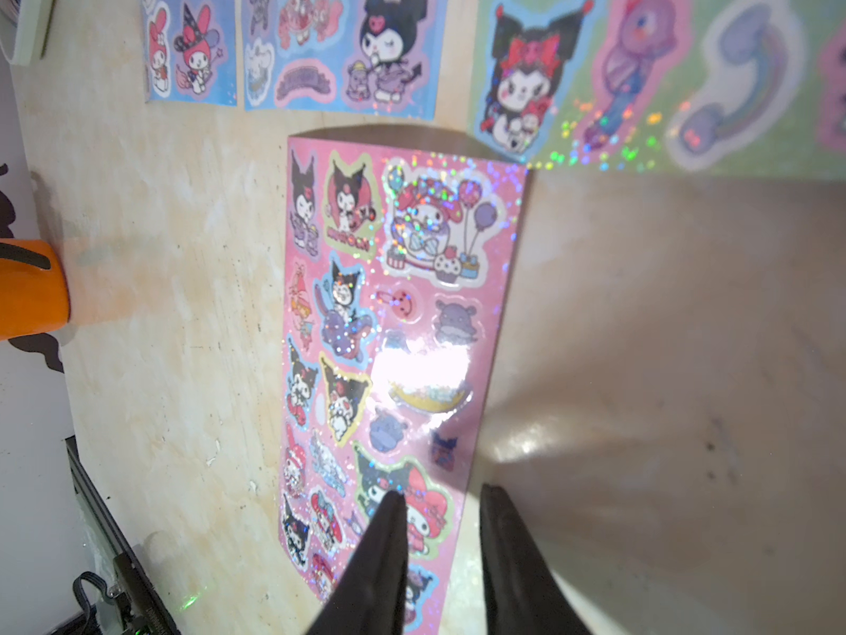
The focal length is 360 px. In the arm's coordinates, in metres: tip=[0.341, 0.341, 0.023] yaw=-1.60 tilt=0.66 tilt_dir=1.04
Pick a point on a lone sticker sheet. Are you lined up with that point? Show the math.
Lone sticker sheet: pixel (388, 329)
Going straight down, the gripper lands at: (462, 491)
Offset right in the picture ≈ -0.024 m
Offset up in the picture ≈ 0.041 m
Picture right, in the arm's axes = (cos(yaw), sin(yaw)) = (cos(-1.60), sin(-1.60)) = (-0.029, -1.000)
Picture up, in the arm's axes = (-sin(yaw), cos(yaw)) = (1.000, -0.029)
Move = offset right × picture right + offset up × picture up = -0.024 × (-0.029, -1.000) + 0.041 × (1.000, -0.029) = (0.042, 0.023) m
New position = tip + move = (0.341, 0.341) + (0.042, 0.023) = (0.383, 0.364) m
Distance to move = √(0.042² + 0.023²) = 0.048 m
Lined up (within 0.02 m)? 0.048 ≥ 0.02, so no
